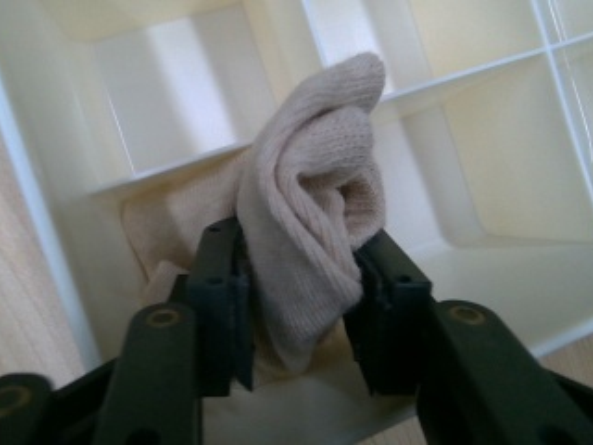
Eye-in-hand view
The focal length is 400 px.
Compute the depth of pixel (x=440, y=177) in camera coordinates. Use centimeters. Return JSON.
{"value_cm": 16.2}
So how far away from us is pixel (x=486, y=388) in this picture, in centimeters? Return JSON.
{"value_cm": 5.3}
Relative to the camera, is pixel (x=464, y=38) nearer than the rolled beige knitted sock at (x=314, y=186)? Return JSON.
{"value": false}
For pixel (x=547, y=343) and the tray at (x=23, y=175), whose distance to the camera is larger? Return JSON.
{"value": "pixel (x=547, y=343)"}
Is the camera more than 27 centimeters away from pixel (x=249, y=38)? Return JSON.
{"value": false}
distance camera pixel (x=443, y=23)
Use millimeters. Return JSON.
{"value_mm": 147}
